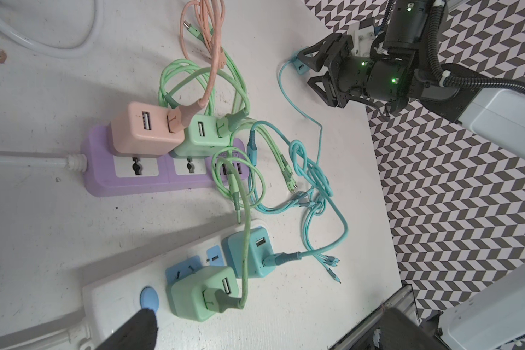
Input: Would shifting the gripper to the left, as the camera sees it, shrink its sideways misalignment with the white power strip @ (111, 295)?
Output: yes
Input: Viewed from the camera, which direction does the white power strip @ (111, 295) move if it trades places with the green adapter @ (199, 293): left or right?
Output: right
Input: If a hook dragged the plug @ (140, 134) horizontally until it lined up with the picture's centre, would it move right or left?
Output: right
